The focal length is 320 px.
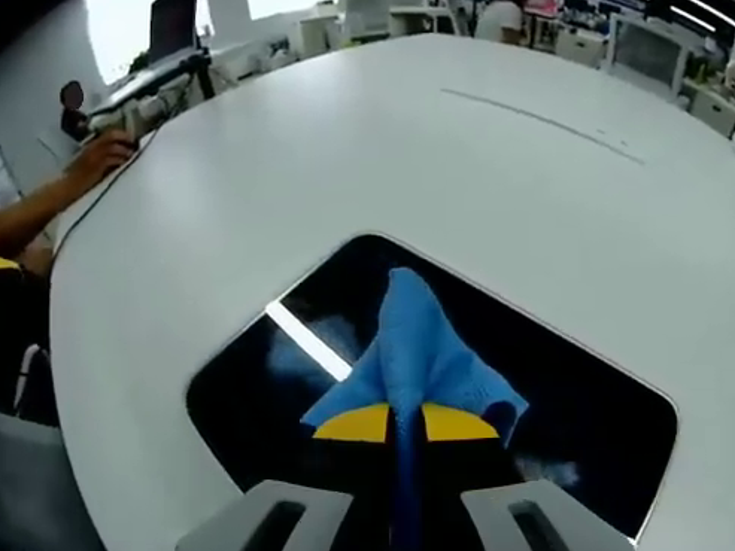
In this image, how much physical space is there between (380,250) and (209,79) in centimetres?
91.3

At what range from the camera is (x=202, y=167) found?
0.316 m

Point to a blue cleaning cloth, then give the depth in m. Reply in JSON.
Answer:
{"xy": [412, 349], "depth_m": 0.114}

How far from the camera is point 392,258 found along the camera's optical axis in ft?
0.609

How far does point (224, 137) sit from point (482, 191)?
33.8 cm

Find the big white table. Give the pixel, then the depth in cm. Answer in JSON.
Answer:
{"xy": [491, 170], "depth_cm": 24.4}

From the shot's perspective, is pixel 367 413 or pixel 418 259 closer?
pixel 367 413

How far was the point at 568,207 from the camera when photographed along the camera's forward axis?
0.206m

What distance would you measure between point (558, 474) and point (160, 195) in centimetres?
40.7

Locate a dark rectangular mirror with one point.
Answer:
(550,393)

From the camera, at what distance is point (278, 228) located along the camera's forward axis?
0.731ft

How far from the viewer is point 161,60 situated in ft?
1.941

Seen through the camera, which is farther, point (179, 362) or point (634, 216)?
point (634, 216)

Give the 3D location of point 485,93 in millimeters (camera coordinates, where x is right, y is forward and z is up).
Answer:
(168, 380, 266)

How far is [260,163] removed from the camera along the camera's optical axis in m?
0.295

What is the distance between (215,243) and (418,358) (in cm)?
18.3

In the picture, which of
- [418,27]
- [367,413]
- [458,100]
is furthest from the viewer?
[418,27]

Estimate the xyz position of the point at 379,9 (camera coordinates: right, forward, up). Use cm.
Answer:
(7.0, 248.8, 284.5)

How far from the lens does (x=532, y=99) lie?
365 mm

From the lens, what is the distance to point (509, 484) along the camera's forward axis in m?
0.060
